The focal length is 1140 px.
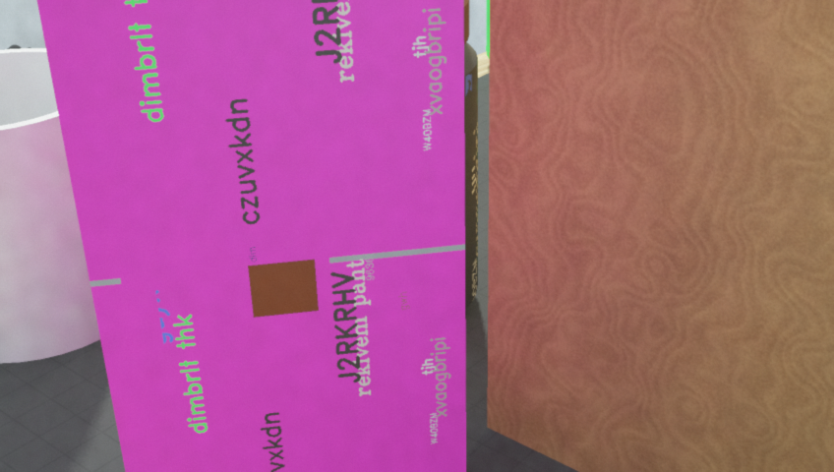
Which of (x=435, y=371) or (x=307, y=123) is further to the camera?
(x=435, y=371)

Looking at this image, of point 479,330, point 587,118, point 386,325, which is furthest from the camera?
point 479,330

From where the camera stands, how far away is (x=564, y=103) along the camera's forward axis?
25.3 cm

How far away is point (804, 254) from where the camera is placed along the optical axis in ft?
0.749

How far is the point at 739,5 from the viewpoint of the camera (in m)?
0.217

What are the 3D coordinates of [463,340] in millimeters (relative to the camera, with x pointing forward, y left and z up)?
(213, -9, -20)

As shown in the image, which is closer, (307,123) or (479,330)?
(307,123)

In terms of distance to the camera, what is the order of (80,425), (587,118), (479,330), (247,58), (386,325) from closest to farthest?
1. (247,58)
2. (386,325)
3. (587,118)
4. (80,425)
5. (479,330)

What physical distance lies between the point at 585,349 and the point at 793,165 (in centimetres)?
7.6

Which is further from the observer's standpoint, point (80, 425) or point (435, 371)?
point (80, 425)

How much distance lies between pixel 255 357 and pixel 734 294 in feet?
0.341

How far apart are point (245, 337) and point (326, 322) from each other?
0.048 feet

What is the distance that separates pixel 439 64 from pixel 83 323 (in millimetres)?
202

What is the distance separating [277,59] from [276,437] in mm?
75

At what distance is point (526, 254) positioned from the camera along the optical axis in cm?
27.8

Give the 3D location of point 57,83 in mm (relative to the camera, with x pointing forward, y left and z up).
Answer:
(178, 56, 24)

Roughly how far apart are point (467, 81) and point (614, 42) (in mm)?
87

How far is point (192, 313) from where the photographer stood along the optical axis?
201mm

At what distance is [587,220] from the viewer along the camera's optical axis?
0.858 feet

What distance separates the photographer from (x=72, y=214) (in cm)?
33.4

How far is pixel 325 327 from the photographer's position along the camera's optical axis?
8.13 inches

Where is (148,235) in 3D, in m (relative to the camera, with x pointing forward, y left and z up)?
(0.192, 0.045, 0.000)

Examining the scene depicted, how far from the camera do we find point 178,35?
177mm
